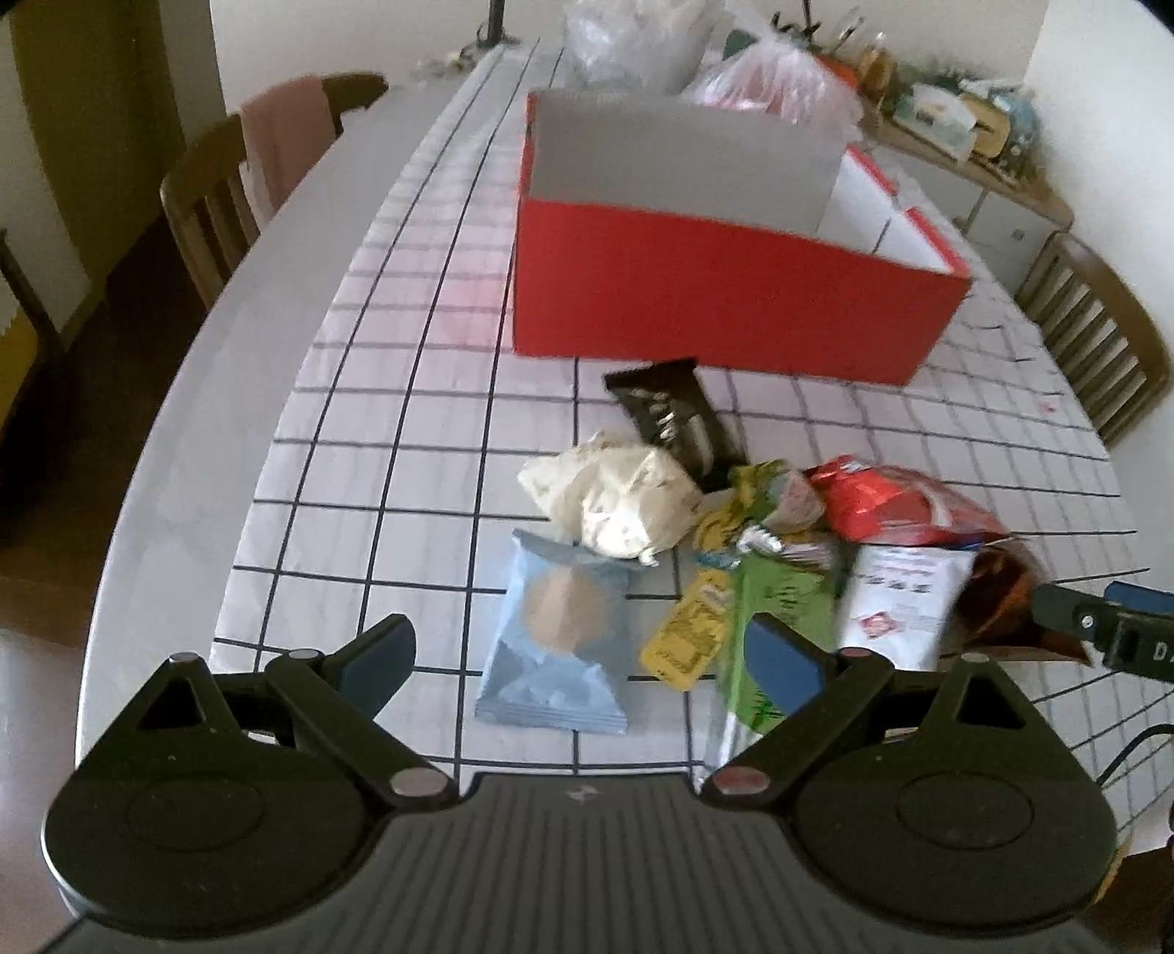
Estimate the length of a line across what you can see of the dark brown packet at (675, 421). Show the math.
Physical size ~ 7.4 cm
Endpoints: (647, 366), (711, 491)
Size in pixels = sqrt((711 - 647)**2 + (491 - 366)**2) = 140 px
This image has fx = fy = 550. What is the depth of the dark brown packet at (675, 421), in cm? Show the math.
Depth = focal length * physical size / size in pixels = 550 * 7.4 / 140 = 29.1 cm
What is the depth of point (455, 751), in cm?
19.9
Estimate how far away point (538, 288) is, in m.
0.275
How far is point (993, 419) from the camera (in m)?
0.348
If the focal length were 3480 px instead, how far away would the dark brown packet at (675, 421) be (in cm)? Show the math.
Depth = focal length * physical size / size in pixels = 3480 * 7.4 / 140 = 183.9 cm
